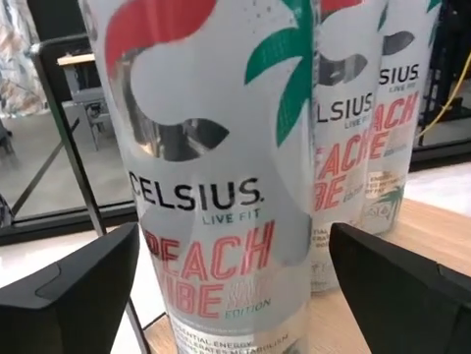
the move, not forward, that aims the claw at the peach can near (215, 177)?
Left: 0.7 centimeters and up: 3.1 centimeters.
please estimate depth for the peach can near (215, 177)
7.3 centimeters.
